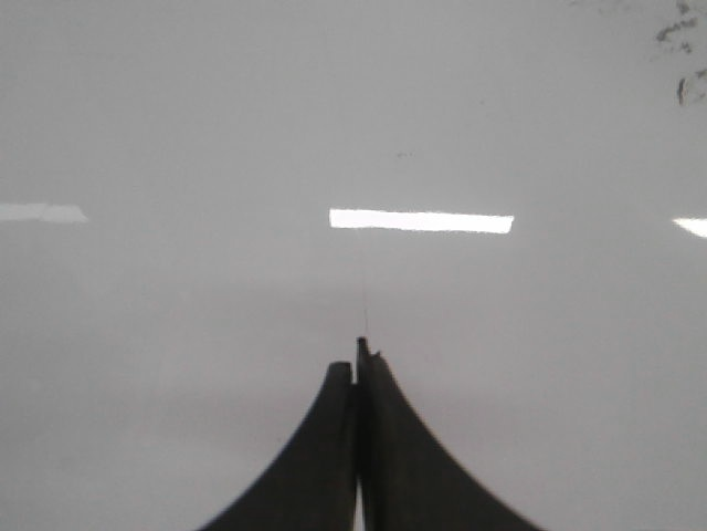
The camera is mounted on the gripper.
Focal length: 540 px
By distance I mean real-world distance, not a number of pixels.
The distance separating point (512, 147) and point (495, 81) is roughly 1.5 inches.
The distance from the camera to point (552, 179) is 12.4 inches.
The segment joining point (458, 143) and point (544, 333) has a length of 4.8 inches.
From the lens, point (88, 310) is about 13.1 inches away.
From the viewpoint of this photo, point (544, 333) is 12.5 inches away.
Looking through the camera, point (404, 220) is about 12.6 inches away.
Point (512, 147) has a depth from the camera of 12.4 inches.
